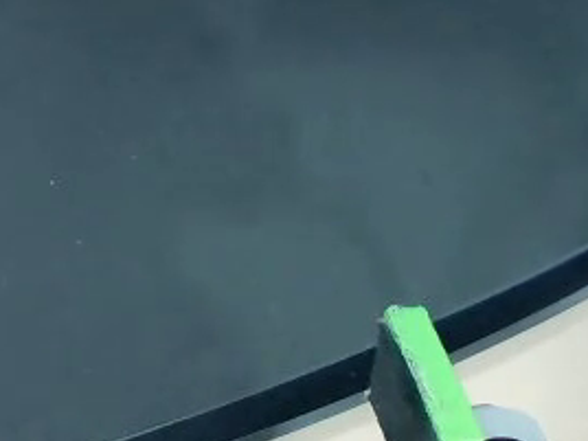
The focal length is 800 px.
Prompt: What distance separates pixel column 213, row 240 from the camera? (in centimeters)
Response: The camera is 27 cm from pixel column 213, row 240.

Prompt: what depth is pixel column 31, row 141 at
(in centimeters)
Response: Estimated at 26 cm.

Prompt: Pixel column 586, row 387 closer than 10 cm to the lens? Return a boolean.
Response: False

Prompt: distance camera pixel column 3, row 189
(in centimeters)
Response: 25 cm, roughly.

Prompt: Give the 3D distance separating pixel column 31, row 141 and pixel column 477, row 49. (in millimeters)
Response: Around 166 mm.

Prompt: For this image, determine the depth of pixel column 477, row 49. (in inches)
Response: I'd say 11 in.

